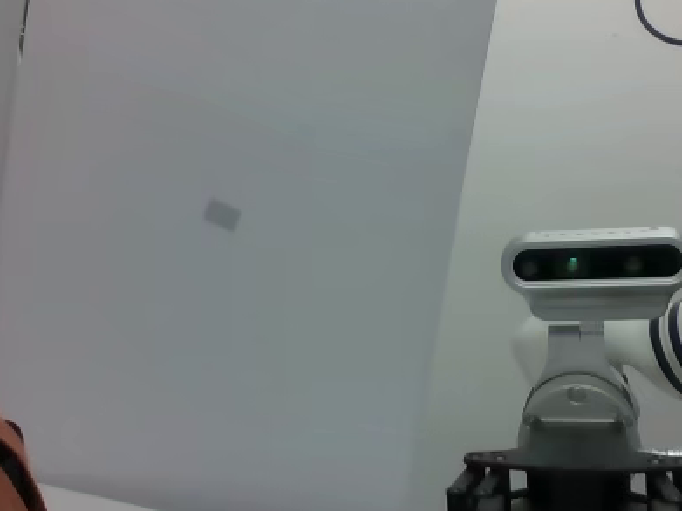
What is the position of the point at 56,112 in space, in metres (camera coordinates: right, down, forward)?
(-0.251, -0.126, 0.935)

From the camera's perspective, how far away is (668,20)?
218.4 cm

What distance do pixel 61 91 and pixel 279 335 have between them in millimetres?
289

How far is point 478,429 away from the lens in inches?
88.15

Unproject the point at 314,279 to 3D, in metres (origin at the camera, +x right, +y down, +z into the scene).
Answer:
(-0.022, 0.021, 0.912)

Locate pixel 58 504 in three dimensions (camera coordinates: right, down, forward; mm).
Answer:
(-234, 207, 872)

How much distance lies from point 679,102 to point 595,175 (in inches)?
8.43

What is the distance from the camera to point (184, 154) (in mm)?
925

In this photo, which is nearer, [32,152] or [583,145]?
[32,152]

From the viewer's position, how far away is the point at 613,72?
219.4 centimetres

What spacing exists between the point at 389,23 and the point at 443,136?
0.106 m

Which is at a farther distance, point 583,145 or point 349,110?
point 583,145

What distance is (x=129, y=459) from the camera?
3.061 ft

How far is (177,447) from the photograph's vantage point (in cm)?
92.8

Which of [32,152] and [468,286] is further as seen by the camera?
[468,286]

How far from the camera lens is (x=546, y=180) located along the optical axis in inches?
87.16

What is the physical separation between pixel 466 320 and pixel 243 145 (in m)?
1.389

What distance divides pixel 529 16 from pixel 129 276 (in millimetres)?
1502

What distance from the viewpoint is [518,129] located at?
222.6 centimetres

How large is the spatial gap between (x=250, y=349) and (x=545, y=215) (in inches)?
55.03

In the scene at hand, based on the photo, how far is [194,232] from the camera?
3.032 feet
